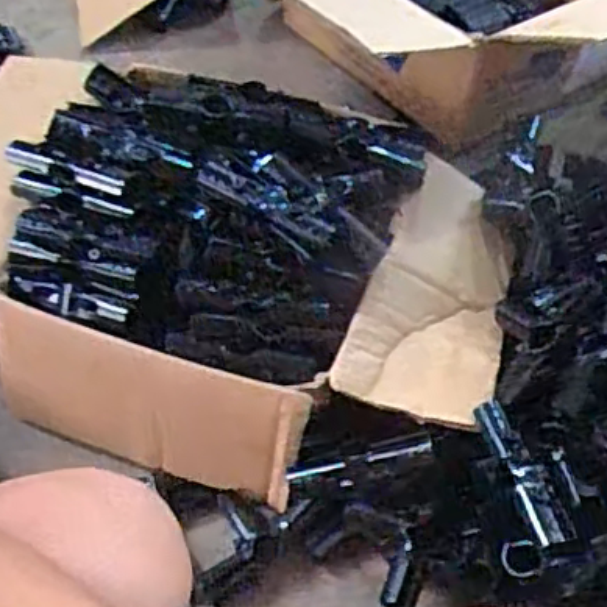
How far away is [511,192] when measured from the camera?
84.7cm

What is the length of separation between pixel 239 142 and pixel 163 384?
0.23 meters

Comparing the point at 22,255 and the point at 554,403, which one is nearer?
the point at 554,403

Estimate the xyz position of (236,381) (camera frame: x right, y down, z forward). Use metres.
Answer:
(-0.056, 0.066, 0.738)

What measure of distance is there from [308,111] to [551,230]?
0.829 feet

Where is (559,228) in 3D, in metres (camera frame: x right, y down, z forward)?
(0.233, -0.068, 0.814)

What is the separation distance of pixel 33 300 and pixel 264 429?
24.8 centimetres

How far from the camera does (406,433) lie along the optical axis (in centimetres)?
73.8

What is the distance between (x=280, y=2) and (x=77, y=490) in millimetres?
832

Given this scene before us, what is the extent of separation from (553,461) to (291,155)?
0.34m

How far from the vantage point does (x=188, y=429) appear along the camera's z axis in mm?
783

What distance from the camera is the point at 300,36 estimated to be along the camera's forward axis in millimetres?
1095

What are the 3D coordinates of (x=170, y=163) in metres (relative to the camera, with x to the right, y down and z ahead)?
(-0.118, -0.125, 0.791)

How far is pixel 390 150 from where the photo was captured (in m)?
0.83

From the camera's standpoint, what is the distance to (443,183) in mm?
855

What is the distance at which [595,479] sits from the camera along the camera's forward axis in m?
0.70

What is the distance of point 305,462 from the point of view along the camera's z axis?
768 millimetres

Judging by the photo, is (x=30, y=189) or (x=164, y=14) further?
(x=164, y=14)

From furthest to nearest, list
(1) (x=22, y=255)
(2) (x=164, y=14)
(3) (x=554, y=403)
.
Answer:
(2) (x=164, y=14)
(1) (x=22, y=255)
(3) (x=554, y=403)

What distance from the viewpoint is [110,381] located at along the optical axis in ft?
2.58

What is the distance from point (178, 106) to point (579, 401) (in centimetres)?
45.1

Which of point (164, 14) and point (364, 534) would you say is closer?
point (364, 534)

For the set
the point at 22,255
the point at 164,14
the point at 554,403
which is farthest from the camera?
the point at 164,14
